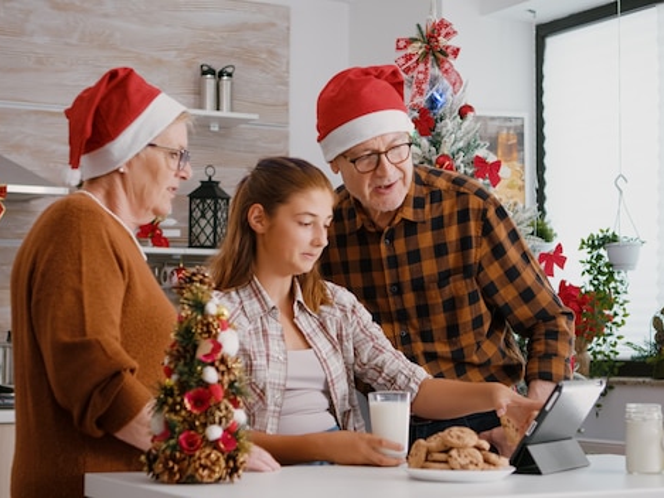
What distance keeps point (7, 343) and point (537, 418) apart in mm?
3179

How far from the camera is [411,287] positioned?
2.87 m

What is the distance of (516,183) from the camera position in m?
5.32

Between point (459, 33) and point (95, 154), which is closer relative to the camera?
point (95, 154)

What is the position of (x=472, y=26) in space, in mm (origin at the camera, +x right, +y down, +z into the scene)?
(593, -943, 5264)

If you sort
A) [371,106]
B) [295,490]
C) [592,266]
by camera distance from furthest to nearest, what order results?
1. [592,266]
2. [371,106]
3. [295,490]

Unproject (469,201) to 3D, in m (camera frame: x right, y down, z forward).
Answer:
(0.31, -0.11, 2.85)

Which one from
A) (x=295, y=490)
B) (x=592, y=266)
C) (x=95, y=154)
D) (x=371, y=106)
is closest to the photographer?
(x=295, y=490)

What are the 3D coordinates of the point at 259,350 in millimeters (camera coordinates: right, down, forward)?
(-135, 189, 2338)

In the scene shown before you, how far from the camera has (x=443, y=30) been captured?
14.1 feet

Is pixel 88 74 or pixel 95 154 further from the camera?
pixel 88 74

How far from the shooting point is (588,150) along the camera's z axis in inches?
205

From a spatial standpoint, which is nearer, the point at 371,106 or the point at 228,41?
the point at 371,106

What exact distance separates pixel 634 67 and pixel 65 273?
3560 mm

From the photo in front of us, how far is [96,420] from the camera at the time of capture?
1.95 meters

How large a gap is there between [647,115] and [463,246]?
7.69 ft

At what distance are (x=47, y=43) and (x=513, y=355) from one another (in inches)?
121

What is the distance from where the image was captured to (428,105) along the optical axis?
436 centimetres

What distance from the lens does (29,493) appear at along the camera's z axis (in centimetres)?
201

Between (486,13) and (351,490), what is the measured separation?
12.5ft

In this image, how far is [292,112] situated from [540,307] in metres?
3.05

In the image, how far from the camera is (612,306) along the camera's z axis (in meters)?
4.71

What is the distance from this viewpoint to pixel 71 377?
6.27ft
